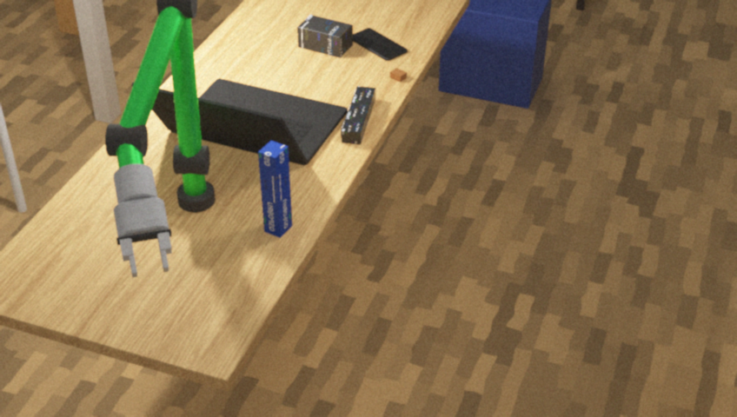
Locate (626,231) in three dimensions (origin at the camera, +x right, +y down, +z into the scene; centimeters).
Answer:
(80.5, 7.2, 335.5)

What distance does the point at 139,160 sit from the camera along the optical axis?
78.24 inches

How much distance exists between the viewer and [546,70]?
161.43 inches

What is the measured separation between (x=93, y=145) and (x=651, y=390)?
203.2cm

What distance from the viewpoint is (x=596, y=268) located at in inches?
126.72

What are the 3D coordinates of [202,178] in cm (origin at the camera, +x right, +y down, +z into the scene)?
(-35.0, -6.3, 226.9)

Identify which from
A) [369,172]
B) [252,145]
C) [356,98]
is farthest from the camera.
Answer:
[369,172]

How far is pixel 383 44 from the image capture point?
2831 mm

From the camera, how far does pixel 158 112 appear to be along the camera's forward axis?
243.0cm

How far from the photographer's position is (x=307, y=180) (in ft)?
7.82

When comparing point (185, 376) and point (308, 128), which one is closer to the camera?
point (185, 376)

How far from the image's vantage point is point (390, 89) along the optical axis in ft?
8.77

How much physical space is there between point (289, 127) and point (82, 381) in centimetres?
93.7

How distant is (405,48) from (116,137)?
3.411 feet

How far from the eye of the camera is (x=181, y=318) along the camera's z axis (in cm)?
204.3

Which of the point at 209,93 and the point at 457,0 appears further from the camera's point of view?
the point at 457,0

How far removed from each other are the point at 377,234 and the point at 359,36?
2.370 feet

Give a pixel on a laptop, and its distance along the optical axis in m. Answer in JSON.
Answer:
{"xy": [256, 126], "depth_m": 2.298}
